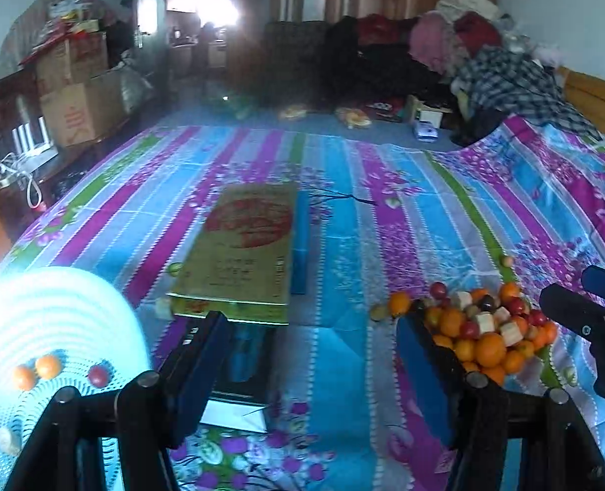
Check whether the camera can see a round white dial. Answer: No.
Checking: how far is the yellow box @ [243, 252] from my camera right now? Measure in centimetres. Round it. Number only. Answer: 33
